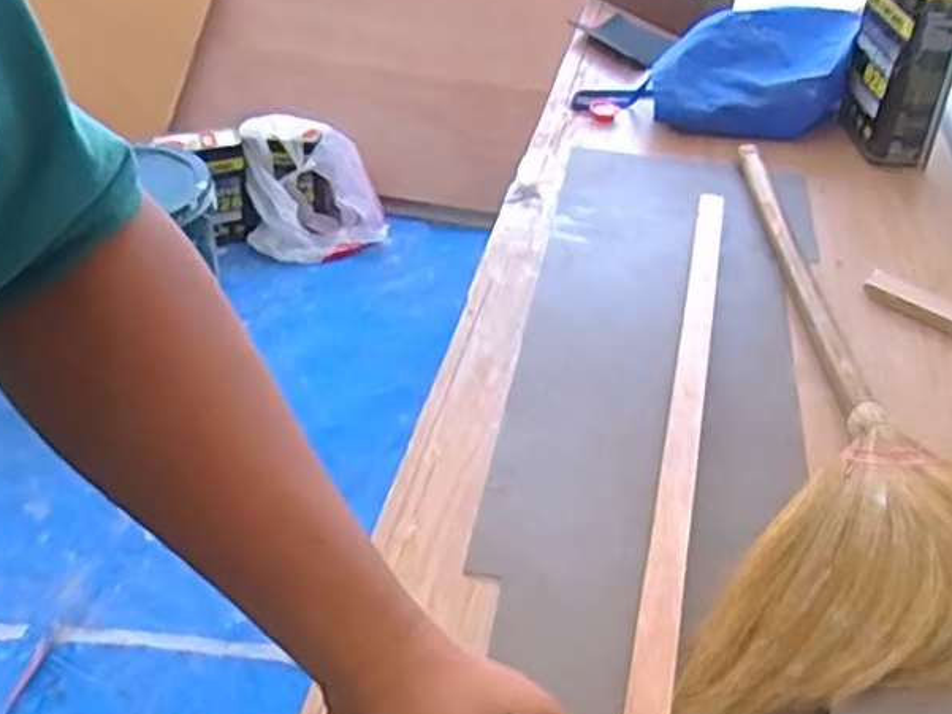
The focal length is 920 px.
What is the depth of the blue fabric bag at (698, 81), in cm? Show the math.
Endpoints: (574, 95), (842, 93)
Real size ≈ 39.4 cm
Apparent size = √((842 − 574)² + (95 − 93)²) = 268 px
Depth = focal length × real size ÷ apparent size = 920 × 39.4 ÷ 268 = 135.3 cm
